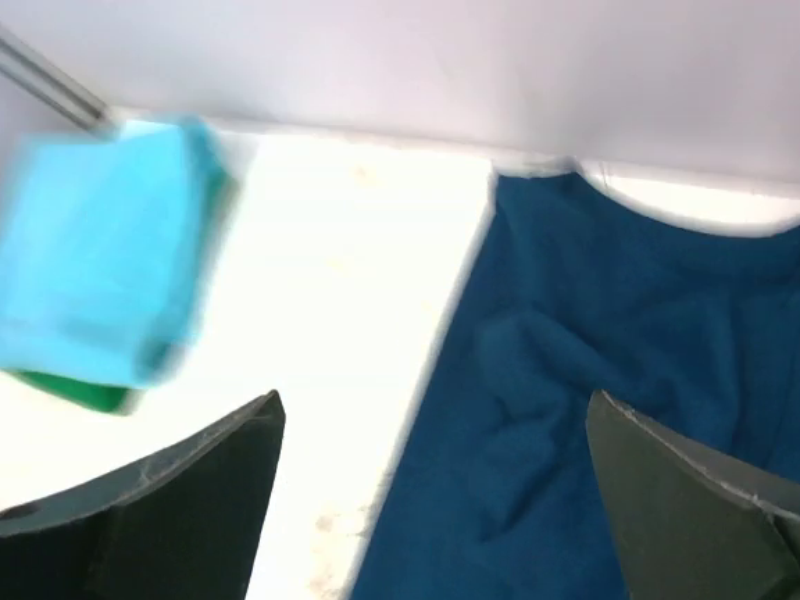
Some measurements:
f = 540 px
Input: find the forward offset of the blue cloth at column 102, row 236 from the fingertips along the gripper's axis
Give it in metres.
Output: 0.264 m
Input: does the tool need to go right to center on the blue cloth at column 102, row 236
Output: No
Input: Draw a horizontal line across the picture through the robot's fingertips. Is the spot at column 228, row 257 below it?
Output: No
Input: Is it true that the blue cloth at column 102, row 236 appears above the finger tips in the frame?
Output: Yes
